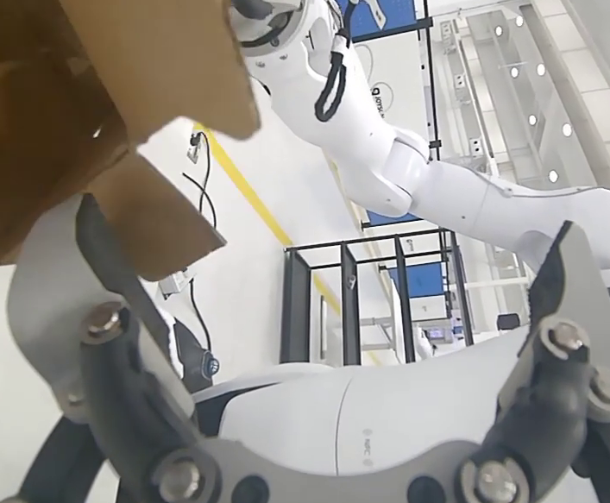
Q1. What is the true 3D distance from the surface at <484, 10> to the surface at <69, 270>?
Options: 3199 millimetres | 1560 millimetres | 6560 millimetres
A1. 6560 millimetres

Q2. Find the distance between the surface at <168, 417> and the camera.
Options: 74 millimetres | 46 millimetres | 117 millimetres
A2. 74 millimetres

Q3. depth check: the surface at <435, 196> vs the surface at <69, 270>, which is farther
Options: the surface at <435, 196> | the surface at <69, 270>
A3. the surface at <435, 196>

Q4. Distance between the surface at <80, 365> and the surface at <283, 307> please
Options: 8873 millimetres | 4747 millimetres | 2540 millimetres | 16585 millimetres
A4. 2540 millimetres

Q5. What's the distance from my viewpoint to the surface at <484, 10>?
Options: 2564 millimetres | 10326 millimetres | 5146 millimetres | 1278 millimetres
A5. 5146 millimetres

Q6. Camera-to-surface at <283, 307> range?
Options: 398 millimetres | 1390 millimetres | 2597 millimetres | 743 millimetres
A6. 2597 millimetres

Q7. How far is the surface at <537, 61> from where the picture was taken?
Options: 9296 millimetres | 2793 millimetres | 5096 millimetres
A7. 5096 millimetres

